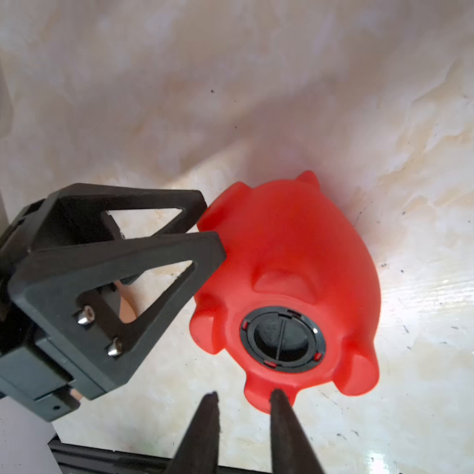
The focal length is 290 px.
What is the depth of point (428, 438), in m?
0.227
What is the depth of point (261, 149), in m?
0.222
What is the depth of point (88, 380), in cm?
12.9
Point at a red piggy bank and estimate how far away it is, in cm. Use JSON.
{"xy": [289, 304], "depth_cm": 13.4}
